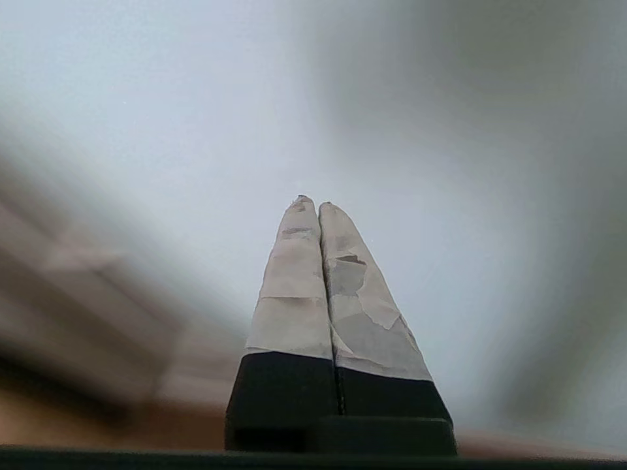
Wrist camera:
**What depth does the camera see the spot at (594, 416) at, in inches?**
23.6 inches

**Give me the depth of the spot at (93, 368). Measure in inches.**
33.3 inches

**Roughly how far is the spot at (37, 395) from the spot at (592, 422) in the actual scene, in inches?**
38.2 inches

